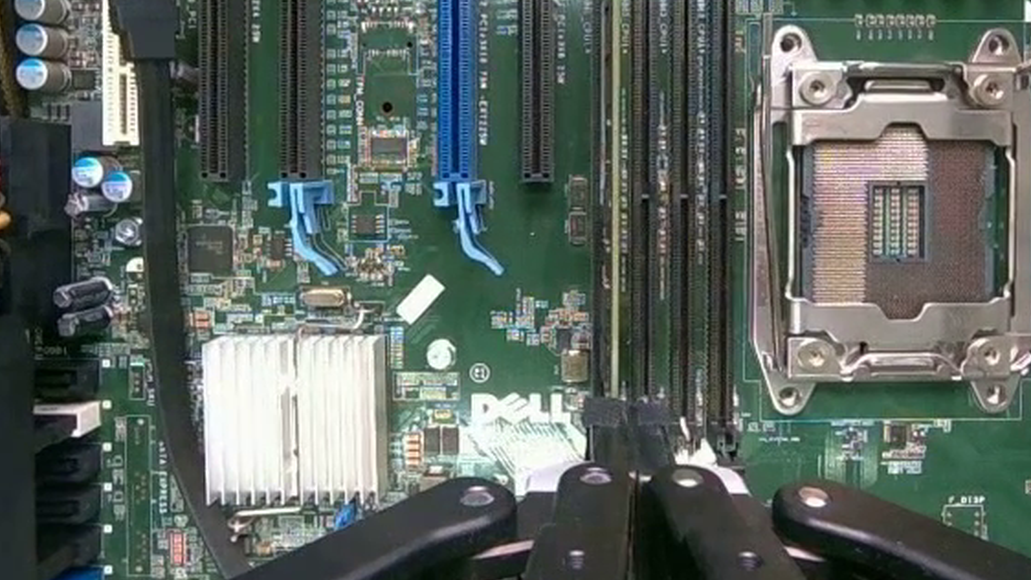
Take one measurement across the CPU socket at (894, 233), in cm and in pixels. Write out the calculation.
Actual span: about 8.3 cm
Edge pixels: (893, 64), (896, 381)
Apparent span = sqrt((896 - 893)^2 + (381 - 64)^2) = 317 px
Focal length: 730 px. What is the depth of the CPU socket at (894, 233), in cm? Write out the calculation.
Distance = focal length * actual span / apparent span = 730 * 8.3 / 317 = 19.1 cm
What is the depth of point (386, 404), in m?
0.190
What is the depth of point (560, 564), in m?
0.083
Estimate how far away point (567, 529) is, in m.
0.092
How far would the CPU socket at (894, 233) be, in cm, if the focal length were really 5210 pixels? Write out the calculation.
Distance = focal length * actual span / apparent span = 5210 * 8.3 / 317 = 136.4 cm
